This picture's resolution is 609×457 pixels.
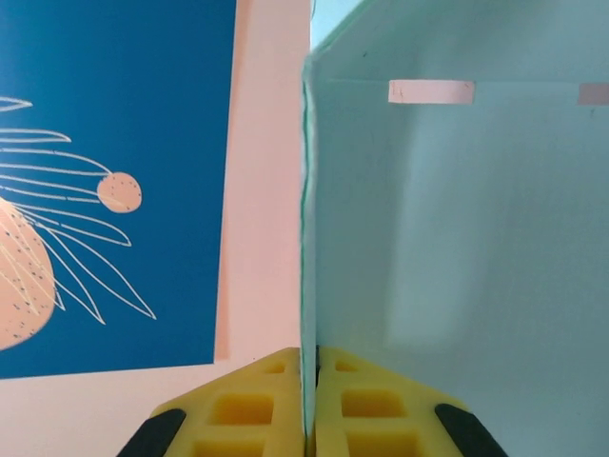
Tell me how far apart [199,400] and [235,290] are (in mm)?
328

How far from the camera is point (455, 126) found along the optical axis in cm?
13.5

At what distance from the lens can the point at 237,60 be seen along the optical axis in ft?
1.026

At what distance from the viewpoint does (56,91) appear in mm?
289

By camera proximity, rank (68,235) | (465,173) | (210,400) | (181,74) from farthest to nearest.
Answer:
(68,235) > (181,74) > (465,173) > (210,400)

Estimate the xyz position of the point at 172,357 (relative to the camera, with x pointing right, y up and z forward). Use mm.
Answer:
(-142, -138, 398)

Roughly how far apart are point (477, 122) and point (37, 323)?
1.320 ft

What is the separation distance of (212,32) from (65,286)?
261mm

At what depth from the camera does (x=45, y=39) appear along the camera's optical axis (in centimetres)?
27.6

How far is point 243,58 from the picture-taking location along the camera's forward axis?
313 millimetres

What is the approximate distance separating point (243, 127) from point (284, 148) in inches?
1.68

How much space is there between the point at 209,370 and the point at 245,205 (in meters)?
0.197

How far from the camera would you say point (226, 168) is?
34.3cm

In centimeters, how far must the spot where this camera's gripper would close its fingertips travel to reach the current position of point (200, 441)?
4.1

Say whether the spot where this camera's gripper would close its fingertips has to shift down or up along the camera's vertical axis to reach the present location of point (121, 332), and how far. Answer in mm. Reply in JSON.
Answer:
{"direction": "down", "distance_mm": 70}

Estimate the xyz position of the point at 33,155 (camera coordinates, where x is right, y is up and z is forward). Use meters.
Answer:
(-0.220, 0.059, 0.300)

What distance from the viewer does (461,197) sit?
0.136 metres

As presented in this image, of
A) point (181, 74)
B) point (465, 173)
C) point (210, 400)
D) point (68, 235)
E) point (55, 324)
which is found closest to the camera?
point (210, 400)

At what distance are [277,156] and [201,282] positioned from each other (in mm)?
147

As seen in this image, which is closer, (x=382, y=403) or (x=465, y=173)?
(x=382, y=403)

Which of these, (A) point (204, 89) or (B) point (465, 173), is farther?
(A) point (204, 89)

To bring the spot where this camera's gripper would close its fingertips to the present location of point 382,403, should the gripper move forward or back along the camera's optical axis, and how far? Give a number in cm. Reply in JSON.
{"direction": "back", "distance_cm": 2.0}

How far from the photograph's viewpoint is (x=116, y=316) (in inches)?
14.43

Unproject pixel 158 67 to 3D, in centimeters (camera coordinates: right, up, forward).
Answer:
(-11.8, 13.0, 30.0)

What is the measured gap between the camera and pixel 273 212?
36.9cm

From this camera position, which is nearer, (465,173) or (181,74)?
(465,173)

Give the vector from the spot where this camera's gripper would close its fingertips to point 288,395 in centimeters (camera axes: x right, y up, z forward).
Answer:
(-0.5, 0.4, -2.4)
